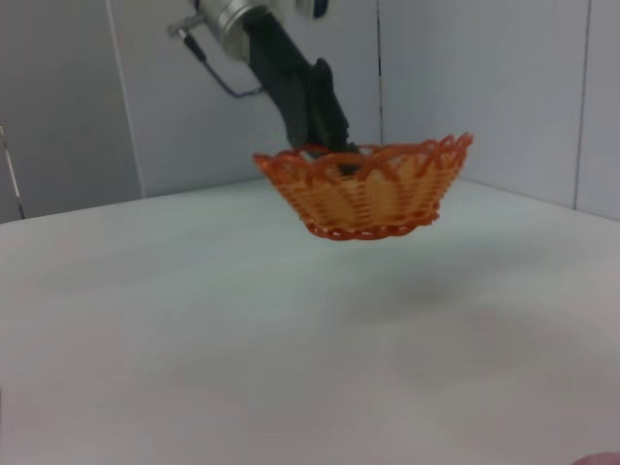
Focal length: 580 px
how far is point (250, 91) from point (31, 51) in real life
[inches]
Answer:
About 15.9 inches.
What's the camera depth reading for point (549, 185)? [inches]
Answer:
About 27.4 inches.
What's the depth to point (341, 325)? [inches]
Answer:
About 17.0 inches.
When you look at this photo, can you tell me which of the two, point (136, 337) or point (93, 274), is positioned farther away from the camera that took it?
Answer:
Point (93, 274).
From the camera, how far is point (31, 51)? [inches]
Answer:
About 39.3 inches.
